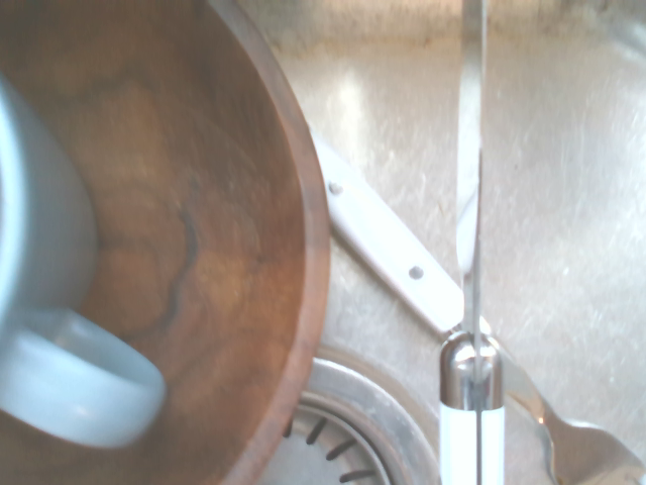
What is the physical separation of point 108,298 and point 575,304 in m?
0.136

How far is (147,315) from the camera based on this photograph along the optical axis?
0.568ft

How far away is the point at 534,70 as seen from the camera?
0.190 meters

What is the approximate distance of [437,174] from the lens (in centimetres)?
18.2

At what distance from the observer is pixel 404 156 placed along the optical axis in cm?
18.1

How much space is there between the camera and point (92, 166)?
0.568 ft

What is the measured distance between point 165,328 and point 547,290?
112 millimetres

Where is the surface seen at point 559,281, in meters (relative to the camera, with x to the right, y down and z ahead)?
(0.070, 0.013, 0.184)

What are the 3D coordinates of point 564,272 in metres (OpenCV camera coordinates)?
(0.072, 0.011, 0.184)

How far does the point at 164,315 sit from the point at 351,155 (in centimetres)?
7.1

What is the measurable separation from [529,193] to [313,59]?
0.077 m

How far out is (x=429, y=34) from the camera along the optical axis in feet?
0.597

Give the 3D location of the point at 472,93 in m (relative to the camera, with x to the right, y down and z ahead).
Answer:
(0.044, -0.043, 0.183)

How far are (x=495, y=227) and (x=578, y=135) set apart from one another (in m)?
0.038

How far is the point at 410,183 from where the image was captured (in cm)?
18.1

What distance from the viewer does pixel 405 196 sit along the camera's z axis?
181mm

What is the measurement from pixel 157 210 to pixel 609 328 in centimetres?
13.7

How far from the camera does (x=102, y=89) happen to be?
17.0cm
